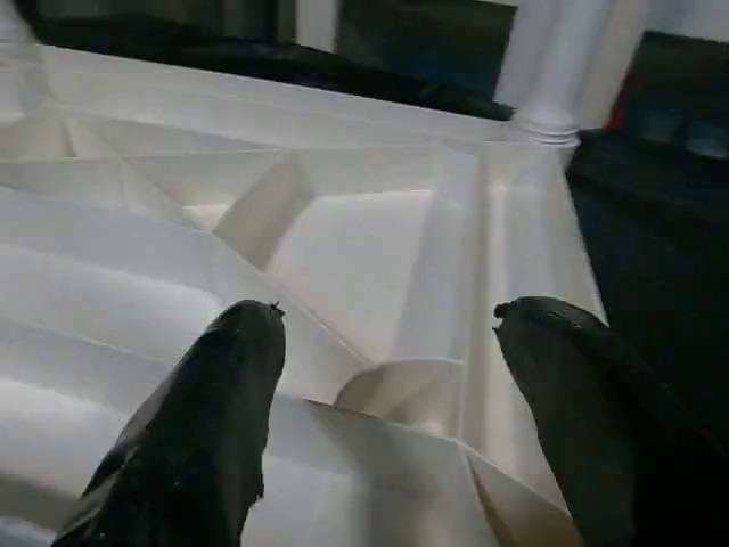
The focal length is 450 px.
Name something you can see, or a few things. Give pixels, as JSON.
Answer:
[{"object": "rounded socket", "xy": [399, 393]}]

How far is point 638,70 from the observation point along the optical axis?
1.790ft
